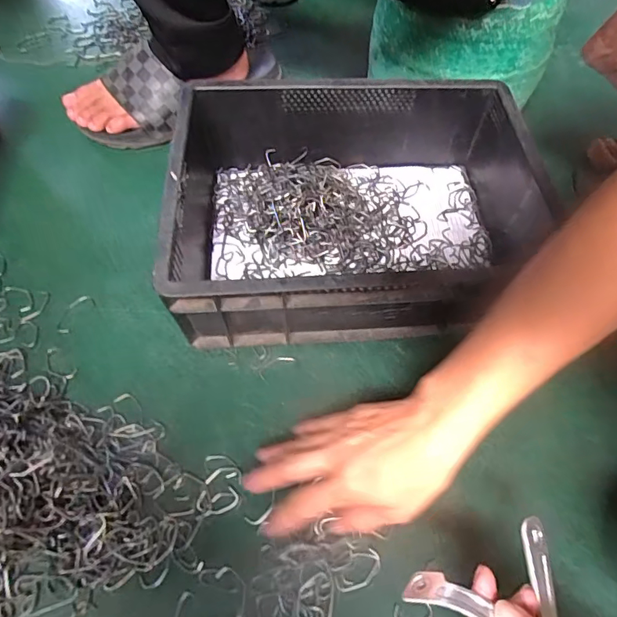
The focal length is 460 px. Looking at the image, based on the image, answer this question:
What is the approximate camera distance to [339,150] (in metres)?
0.53

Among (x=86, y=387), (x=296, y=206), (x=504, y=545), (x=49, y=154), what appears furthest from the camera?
(x=49, y=154)

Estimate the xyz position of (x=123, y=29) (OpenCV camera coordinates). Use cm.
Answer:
(-27.2, -41.4, 67.4)

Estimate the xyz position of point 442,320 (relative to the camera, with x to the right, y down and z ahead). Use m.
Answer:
(0.130, 0.010, 0.442)

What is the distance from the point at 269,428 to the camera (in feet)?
1.36

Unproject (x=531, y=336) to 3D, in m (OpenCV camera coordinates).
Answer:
(0.138, 0.017, 0.280)

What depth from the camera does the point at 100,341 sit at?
0.45 meters

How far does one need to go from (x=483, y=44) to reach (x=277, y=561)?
1.734ft

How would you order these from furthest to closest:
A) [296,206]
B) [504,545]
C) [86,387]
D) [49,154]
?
[49,154]
[296,206]
[86,387]
[504,545]

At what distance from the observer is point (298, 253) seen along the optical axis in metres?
0.49

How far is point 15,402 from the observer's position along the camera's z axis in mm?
399

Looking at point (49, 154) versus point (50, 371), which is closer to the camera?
point (50, 371)

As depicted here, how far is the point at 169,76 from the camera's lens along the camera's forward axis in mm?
536

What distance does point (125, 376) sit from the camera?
434 mm

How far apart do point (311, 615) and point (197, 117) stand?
1.453ft

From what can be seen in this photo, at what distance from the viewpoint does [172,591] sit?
1.179ft

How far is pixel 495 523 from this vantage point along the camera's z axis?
0.38 metres

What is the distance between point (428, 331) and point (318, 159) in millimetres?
242

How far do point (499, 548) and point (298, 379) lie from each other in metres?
0.21

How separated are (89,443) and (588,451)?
1.398 feet

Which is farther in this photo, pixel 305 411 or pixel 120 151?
pixel 120 151

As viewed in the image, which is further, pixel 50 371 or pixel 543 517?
pixel 50 371

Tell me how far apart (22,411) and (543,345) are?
15.48 inches
